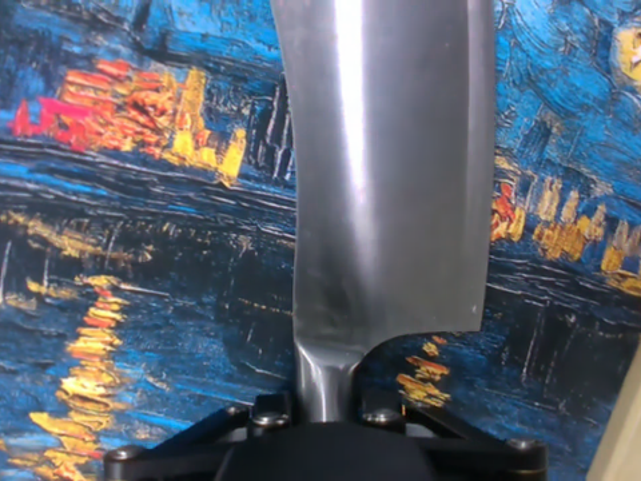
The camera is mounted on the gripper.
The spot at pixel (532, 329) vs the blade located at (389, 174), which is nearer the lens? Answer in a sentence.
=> From the camera's viewpoint, the closer of the spot at pixel (532, 329) and the blade located at (389, 174) is the blade located at (389, 174).
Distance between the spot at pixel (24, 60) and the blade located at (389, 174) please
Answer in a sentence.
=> The spot at pixel (24, 60) and the blade located at (389, 174) are 13.7 cm apart.
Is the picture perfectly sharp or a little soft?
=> A little soft and grainy
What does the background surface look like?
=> It is covered with a mostly blue painting-like picture with visible brushstrokes and yellow and orange streaks.
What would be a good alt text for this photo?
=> A wide metal cleaver blade by a dark gripper, over a colorful painted scene.
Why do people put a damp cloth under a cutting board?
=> It helps keep the board from sliding around while they cut.
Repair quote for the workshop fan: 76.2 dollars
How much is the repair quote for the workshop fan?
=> 76.2 dollars
